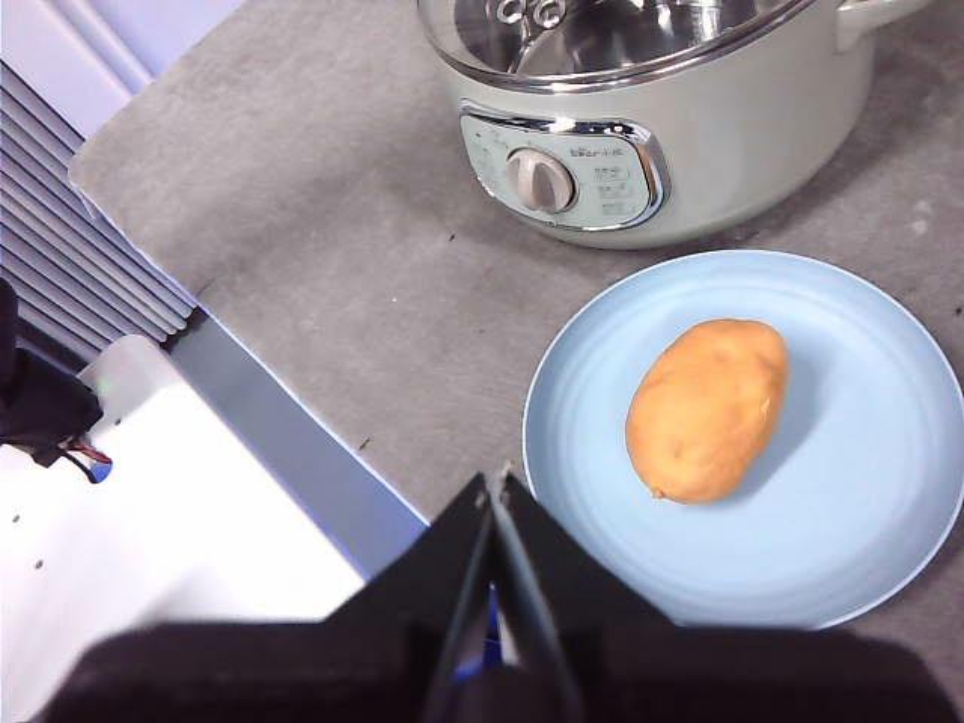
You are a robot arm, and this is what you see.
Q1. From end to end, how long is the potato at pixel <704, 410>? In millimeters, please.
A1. 92 mm

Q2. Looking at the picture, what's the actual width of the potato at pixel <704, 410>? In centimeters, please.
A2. 6.0 cm

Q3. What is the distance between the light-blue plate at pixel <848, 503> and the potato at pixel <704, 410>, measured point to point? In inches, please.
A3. 3.3 in

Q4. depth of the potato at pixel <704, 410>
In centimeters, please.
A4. 29.5 cm

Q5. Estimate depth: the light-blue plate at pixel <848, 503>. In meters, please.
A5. 0.309 m

